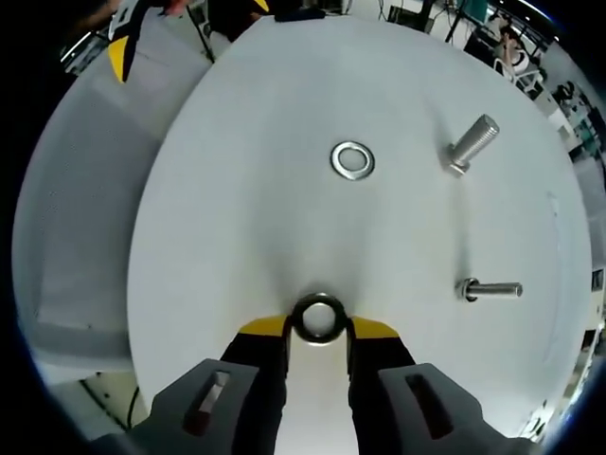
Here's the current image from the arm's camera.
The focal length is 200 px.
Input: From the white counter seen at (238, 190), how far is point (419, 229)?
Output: 14.5 centimeters
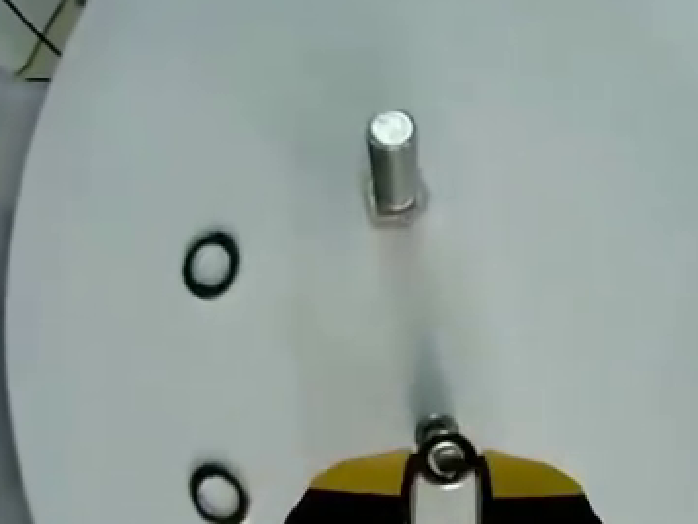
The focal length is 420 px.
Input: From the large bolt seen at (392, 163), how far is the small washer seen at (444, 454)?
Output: 10.6 centimeters
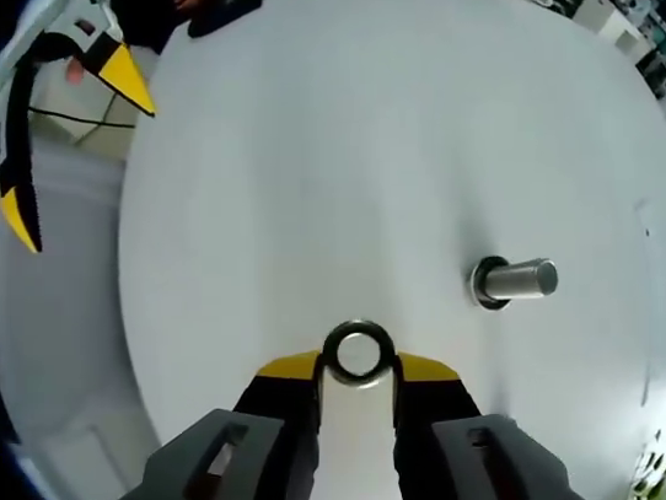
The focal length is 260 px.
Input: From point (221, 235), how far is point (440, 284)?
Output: 15.8 centimeters
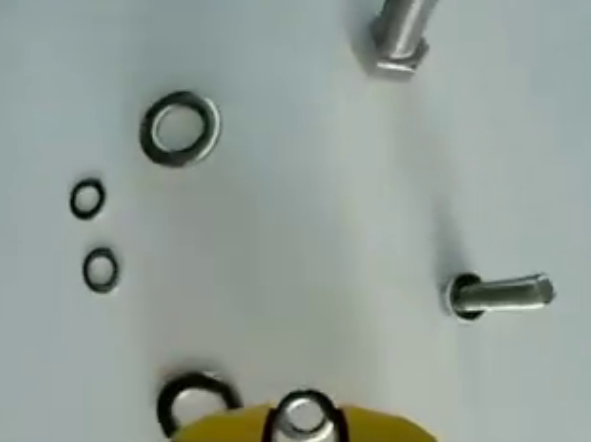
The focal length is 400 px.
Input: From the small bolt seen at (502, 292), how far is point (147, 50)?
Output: 18.8 centimeters
